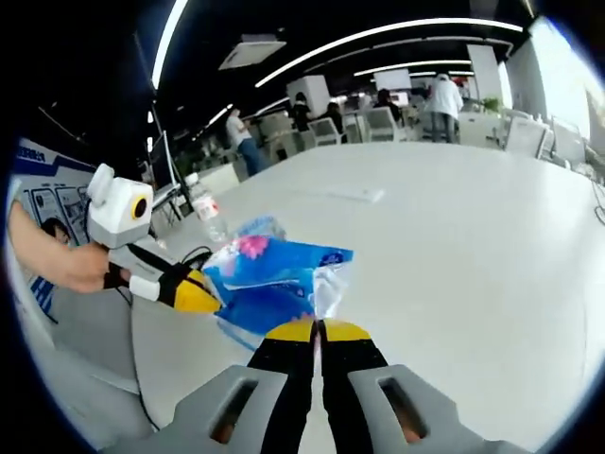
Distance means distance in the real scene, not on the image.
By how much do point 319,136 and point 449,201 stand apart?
10.196 feet

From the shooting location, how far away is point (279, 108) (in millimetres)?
4719

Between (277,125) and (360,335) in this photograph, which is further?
(277,125)

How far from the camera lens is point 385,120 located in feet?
6.947

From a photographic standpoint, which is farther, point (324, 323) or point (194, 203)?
point (194, 203)

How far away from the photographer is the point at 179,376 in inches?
6.59

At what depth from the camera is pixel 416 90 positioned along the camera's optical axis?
8.026 ft

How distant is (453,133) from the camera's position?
1928 millimetres

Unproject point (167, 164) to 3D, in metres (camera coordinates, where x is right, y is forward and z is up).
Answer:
(-0.592, 0.619, 0.271)

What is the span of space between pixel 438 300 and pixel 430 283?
2.7 cm

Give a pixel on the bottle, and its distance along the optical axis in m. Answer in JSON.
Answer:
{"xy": [203, 213], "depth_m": 0.419}

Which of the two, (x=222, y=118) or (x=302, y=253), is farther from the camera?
(x=222, y=118)

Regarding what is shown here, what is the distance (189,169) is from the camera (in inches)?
160.79

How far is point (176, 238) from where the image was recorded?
0.586 meters

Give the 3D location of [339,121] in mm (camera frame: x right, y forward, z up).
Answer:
(433, 2934, 1808)

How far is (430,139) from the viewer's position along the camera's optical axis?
7.405 feet

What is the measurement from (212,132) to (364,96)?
382.0 cm

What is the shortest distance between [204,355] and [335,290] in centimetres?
21.1
